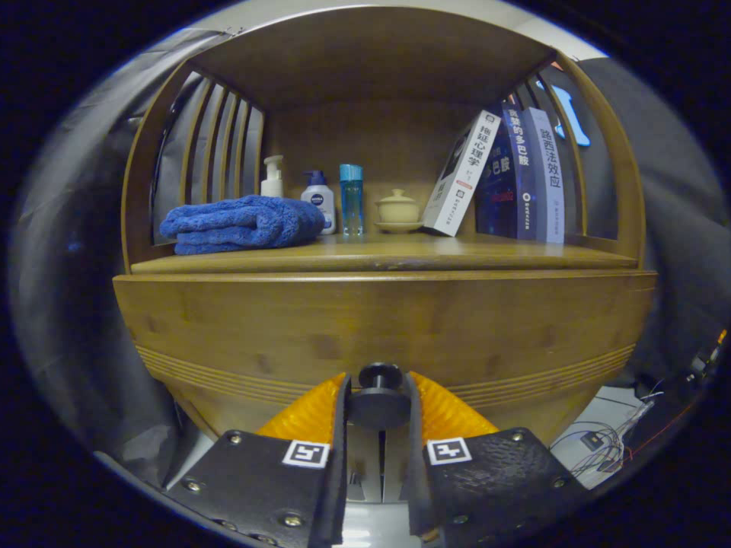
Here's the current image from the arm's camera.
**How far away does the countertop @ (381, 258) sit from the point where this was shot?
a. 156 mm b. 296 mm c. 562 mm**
a

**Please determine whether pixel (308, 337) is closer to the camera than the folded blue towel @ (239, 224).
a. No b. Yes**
b

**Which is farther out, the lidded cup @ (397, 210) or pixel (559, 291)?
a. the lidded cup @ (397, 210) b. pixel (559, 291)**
a

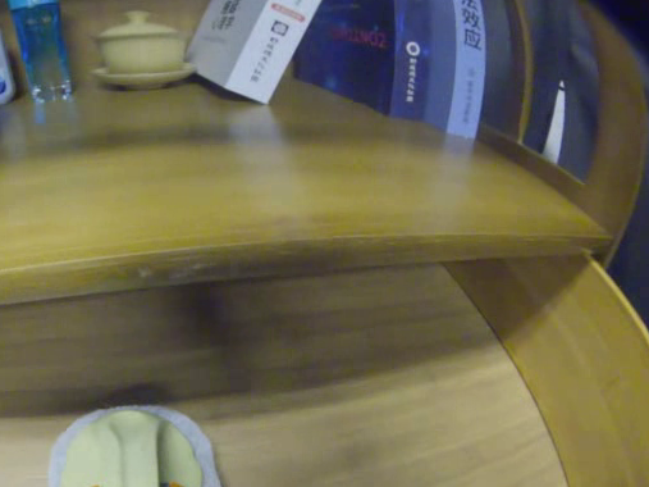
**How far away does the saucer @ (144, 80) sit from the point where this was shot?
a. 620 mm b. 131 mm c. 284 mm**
c

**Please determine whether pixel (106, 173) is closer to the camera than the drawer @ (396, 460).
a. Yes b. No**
a

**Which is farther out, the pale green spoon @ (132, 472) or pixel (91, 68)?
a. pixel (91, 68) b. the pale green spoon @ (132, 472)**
a

